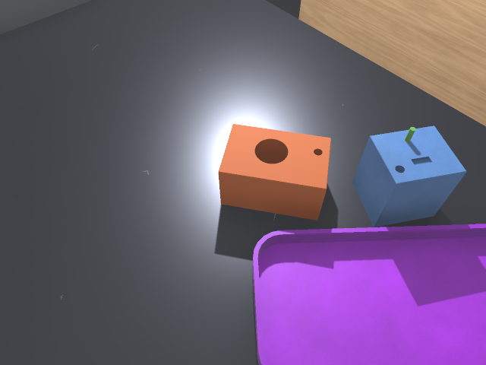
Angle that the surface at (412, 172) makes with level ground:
0°
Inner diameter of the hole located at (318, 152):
0.8 centimeters
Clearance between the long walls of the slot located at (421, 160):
0.7 centimeters
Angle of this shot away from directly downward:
37°
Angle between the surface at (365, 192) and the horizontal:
90°
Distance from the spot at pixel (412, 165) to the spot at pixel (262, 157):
14.3 centimeters
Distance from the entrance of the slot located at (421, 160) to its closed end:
0.3 centimeters
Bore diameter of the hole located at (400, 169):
0.8 centimeters
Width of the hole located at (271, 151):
3.2 centimeters
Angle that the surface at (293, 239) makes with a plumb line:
0°
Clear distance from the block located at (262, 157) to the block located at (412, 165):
3.2 centimeters
